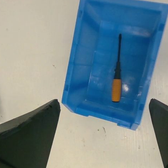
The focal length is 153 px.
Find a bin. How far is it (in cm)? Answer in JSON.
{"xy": [78, 68], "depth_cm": 30.3}
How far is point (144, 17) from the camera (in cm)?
27.8
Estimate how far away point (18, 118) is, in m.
0.096
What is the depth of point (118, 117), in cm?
33.7
